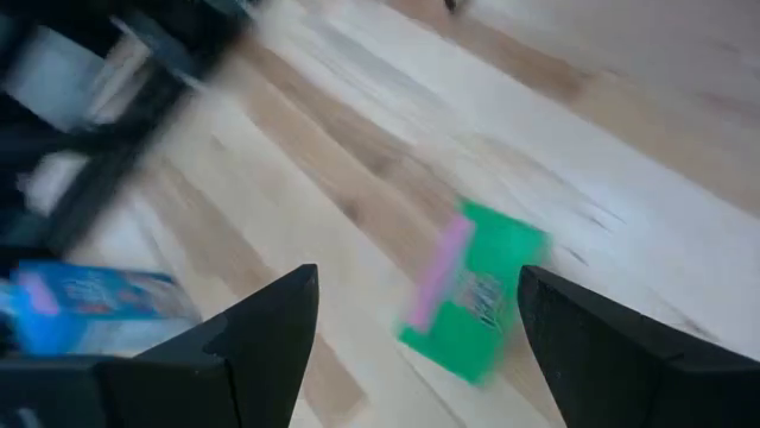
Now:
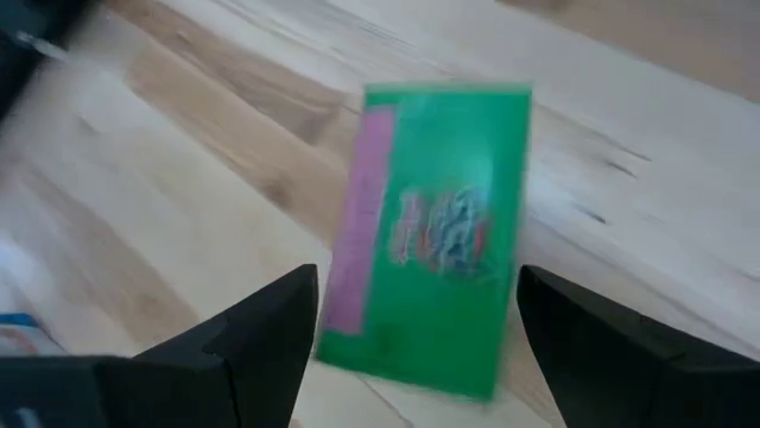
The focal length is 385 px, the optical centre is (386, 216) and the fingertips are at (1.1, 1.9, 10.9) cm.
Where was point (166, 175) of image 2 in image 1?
[273, 187]
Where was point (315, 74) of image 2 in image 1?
[389, 127]
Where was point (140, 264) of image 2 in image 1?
[249, 248]
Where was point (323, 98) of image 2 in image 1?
[393, 145]
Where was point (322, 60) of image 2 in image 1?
[395, 117]
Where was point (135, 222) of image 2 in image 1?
[248, 218]
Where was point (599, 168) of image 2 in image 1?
[584, 222]
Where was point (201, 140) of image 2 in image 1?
[298, 163]
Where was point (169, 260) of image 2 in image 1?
[269, 248]
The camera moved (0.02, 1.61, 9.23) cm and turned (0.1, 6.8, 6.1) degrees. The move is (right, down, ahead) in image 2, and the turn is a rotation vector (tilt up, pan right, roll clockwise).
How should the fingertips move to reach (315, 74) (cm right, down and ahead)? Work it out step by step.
Match in image 1: (389, 127)
Lens distortion: small
Without the rotation = (389, 127) rotated by (-0.1, -6.8, -6.1) degrees = (334, 130)
Parallax in y = 130 - 74 = 56 px
Pixels from centre = 130 - 216 = -86 px
Depth = (focal length · move down - pixels from centre · move ahead) / parallax = (385 · 1.61 - (-86) · 9.23) / 56 = (619.85 - (-793.78)) / 56 = 1413.63 / 56 = 25.2 cm
Right of the camera = (x - centre x) · depth / focal length = (315 - 386) · 25.2 / 385 = -4.6 cm
Down from the camera = (y - centre y) · depth / focal length = (74 - 216) · 25.2 / 385 = -9.3 cm
Offset = (right, down, depth) - fingertips = (-4.6, -9.3, 25.2) - (1.1, 1.9, 10.9) = (-5.7, -11.2, 14.3) cm
Between the fingers? no
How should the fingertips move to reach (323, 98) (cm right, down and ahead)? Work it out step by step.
Match in image 1: (393, 145)
Lens distortion: small
Without the rotation = (393, 145) rotated by (-0.1, -6.8, -6.1) degrees = (340, 147)
Parallax in y = 147 - 98 = 49 px
Pixels from centre = 147 - 216 = -69 px
Depth = (focal length · move down - pixels from centre · move ahead) / parallax = (385 · 1.61 - (-69) · 9.23) / 49 = (619.85 - (-636.87)) / 49 = 1256.72 / 49 = 25.6 cm
Right of the camera = (x - centre x) · depth / focal length = (323 - 386) · 25.6 / 385 = -4.2 cm
Down from the camera = (y - centre y) · depth / focal length = (98 - 216) · 25.6 / 385 = -7.8 cm
Offset = (right, down, depth) - fingertips = (-4.2, -7.8, 25.6) - (1.1, 1.9, 10.9) = (-5.3, -9.7, 14.7) cm
Between the fingers? no
